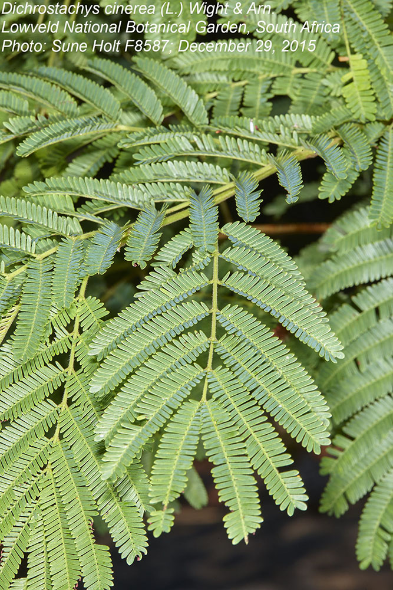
Prompt: How far off is the drooping frond at (x=231, y=472) from whoever took this picture (inches)?
Response: 8.7

Prompt: How far away from the viewer does the spot at (x=290, y=143) sit (inches)?
Response: 10.8

Prompt: depth of the spot at (x=379, y=197)
(Unit: inches)
Response: 10.4

